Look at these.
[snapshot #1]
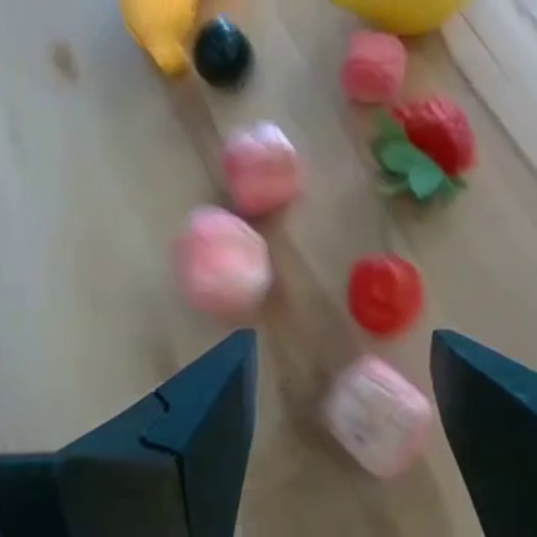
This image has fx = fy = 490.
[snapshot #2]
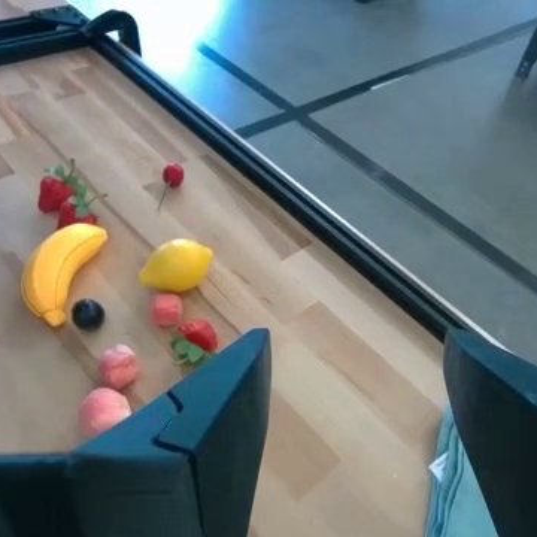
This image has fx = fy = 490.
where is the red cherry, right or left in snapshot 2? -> left
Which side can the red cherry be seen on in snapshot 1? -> right
